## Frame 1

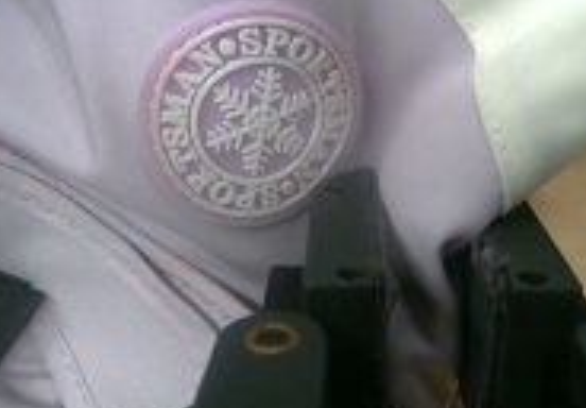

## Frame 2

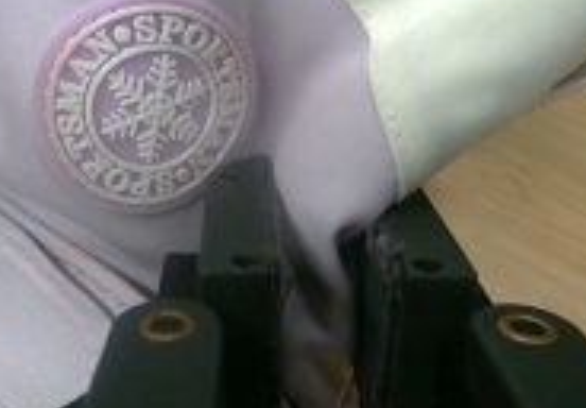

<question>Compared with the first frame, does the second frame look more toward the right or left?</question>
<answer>Right.</answer>
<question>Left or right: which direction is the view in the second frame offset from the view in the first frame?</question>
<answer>Right.</answer>
